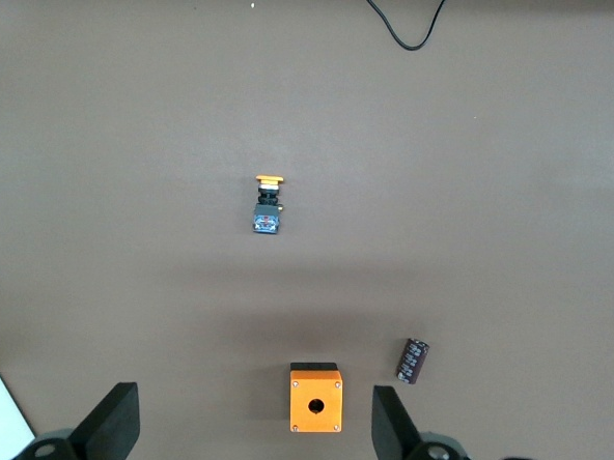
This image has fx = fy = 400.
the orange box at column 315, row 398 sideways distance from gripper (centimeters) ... 5.6 to the right
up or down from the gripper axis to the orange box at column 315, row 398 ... down
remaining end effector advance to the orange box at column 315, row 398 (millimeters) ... 373
